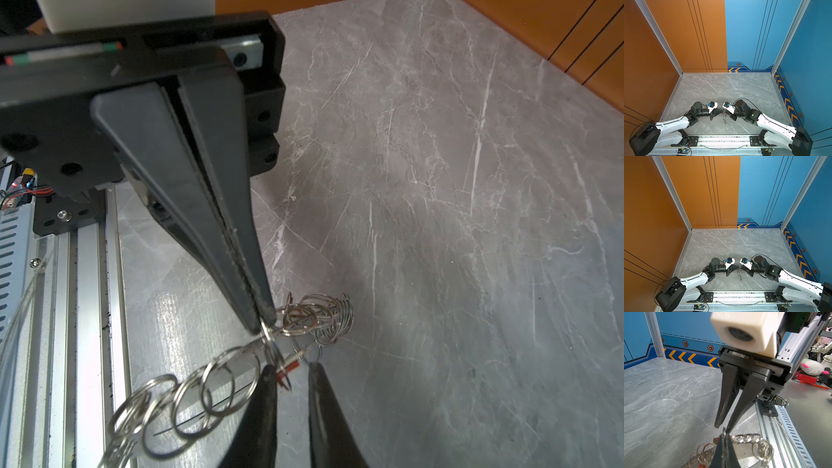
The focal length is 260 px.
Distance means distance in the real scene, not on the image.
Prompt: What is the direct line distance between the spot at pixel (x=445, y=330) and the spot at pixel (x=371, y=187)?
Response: Approximately 6.4 in

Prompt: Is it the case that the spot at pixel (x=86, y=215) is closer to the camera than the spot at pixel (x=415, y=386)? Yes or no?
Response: No

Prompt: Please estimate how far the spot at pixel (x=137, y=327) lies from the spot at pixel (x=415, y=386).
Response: Approximately 10.0 in

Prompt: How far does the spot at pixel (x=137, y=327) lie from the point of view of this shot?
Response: Approximately 9.3 in

